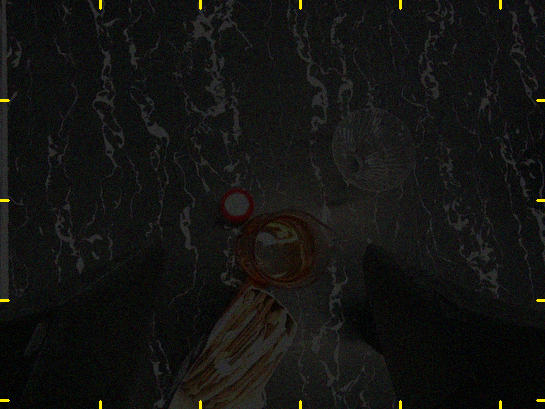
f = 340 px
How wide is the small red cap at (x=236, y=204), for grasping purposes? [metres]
The small red cap at (x=236, y=204) has a width of 0.037 metres.
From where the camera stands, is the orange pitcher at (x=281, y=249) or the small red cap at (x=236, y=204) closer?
Of the small red cap at (x=236, y=204) and the orange pitcher at (x=281, y=249), the one nearer the lens is the small red cap.
